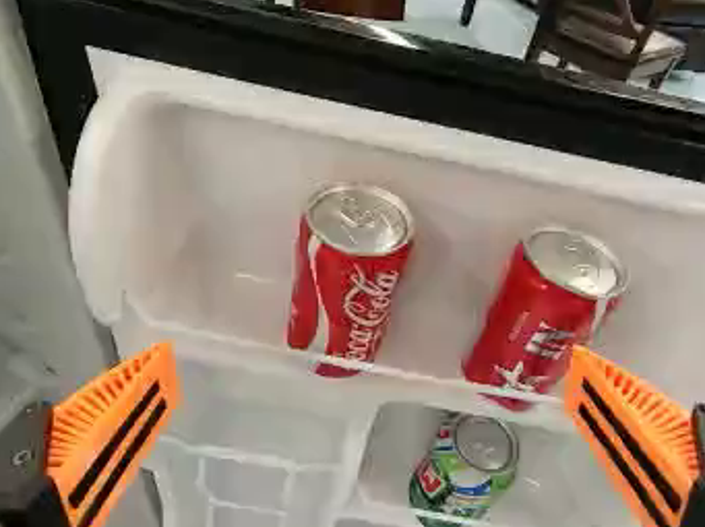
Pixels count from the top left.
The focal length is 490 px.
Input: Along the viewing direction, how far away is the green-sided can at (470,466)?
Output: 36.0 centimetres
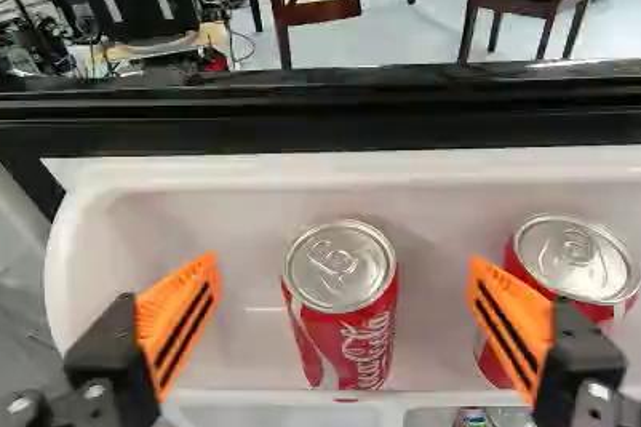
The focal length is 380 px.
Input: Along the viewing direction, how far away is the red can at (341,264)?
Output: 18.3 centimetres
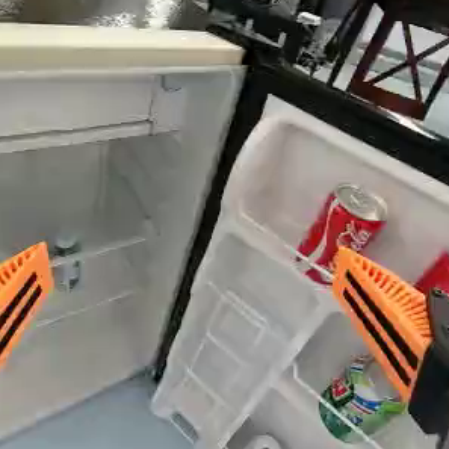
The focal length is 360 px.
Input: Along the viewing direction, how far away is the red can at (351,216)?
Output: 33.9 centimetres
